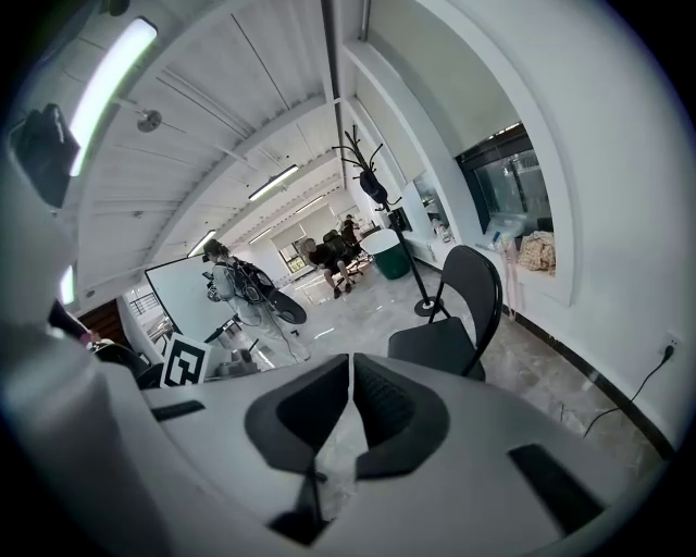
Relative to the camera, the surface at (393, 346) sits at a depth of 0.8 m.
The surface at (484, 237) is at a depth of 1.1 m.
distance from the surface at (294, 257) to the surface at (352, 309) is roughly 3.1 m
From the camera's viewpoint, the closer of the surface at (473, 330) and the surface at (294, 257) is the surface at (473, 330).
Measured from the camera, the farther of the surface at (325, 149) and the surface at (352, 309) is the surface at (325, 149).
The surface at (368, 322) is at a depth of 1.9 m.
